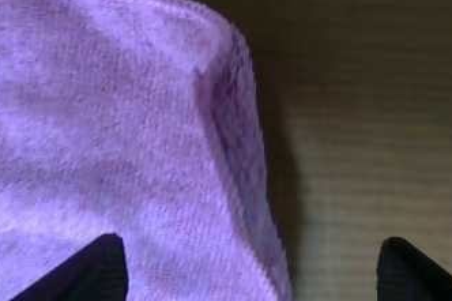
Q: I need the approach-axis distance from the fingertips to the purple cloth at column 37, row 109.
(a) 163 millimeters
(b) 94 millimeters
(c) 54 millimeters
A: (c)
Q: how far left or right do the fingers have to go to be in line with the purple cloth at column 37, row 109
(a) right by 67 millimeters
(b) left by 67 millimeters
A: (b)
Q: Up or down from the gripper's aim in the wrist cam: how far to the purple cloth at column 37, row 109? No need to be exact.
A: up by 13 millimeters
